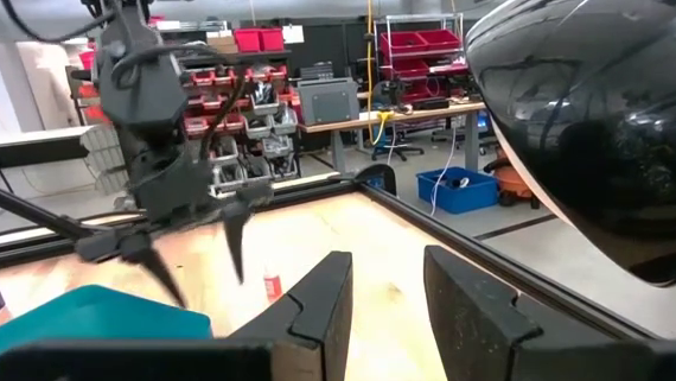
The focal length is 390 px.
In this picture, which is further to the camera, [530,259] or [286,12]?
[286,12]

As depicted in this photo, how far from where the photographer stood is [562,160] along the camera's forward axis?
4.26 inches

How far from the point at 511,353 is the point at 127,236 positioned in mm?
366

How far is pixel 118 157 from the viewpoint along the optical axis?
7.751 ft

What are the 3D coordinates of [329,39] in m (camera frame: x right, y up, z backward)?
(-0.095, 1.663, -4.251)

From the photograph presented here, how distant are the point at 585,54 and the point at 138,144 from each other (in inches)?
13.55

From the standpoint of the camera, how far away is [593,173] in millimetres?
105

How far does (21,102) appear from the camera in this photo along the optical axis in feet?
13.344

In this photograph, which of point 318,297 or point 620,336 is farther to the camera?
point 620,336

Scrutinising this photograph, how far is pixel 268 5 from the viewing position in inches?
164.01

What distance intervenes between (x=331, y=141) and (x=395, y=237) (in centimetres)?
207.3

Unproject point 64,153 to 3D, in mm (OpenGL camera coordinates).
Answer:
(-2149, 289, -3070)

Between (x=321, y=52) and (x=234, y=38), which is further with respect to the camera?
(x=321, y=52)

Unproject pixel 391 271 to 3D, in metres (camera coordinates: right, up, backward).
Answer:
(0.068, -0.102, -0.481)

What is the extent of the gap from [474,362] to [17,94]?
5.264 m

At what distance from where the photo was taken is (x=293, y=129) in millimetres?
2257

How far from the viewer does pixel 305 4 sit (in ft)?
13.951

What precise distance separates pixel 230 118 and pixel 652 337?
2.156 metres

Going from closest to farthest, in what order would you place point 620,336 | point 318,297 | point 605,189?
point 318,297, point 605,189, point 620,336

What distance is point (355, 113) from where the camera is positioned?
2.351 m

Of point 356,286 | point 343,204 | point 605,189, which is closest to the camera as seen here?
point 605,189

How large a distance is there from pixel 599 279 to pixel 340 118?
1.640 m

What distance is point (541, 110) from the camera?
0.109m
